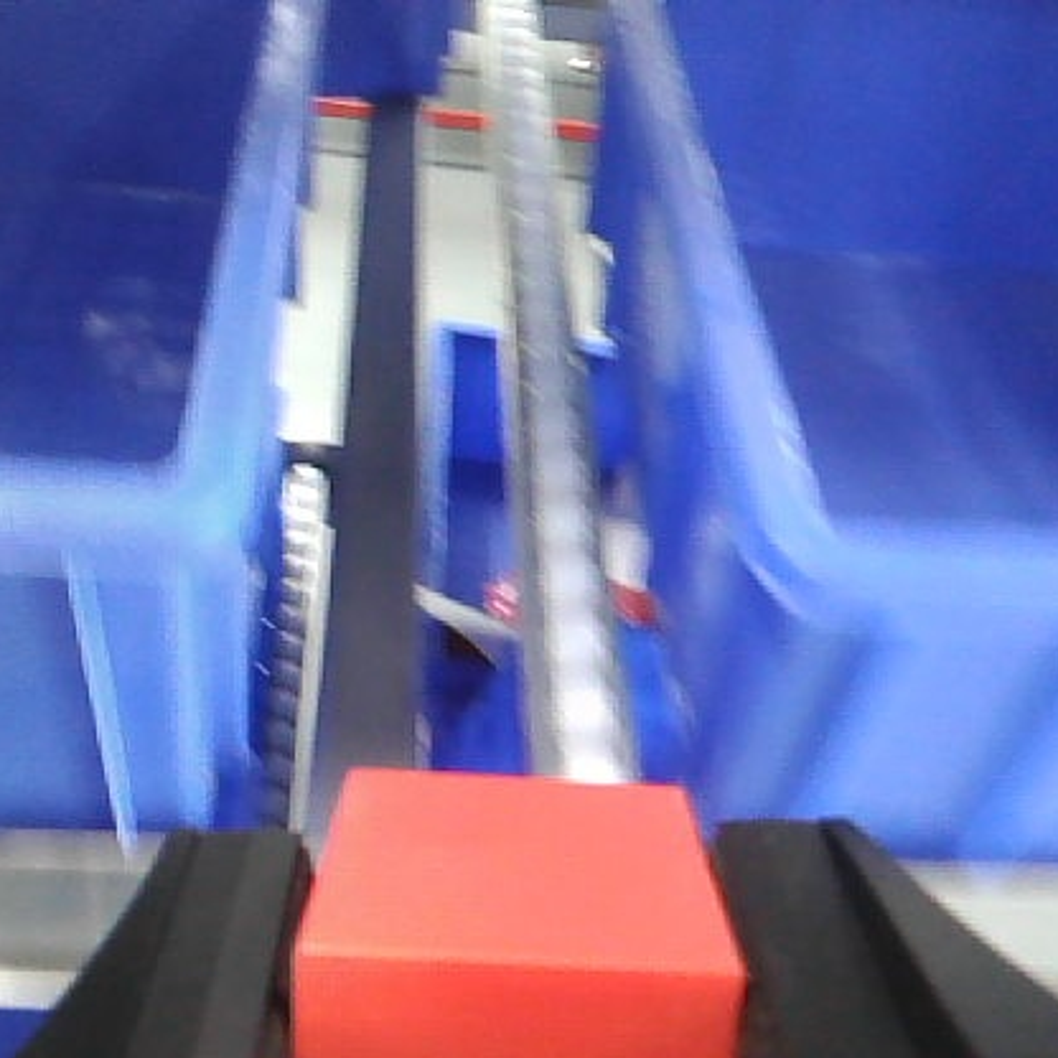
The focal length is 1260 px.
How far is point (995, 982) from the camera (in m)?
0.086
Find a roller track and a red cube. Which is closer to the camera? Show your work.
Roller track: pixel (545, 507), depth ≈ 61.4 cm
Red cube: pixel (520, 1003), depth ≈ 9.4 cm
Depths: 9.4 < 61.4
Answer: red cube
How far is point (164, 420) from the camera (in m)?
0.610
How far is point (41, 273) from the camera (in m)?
0.685
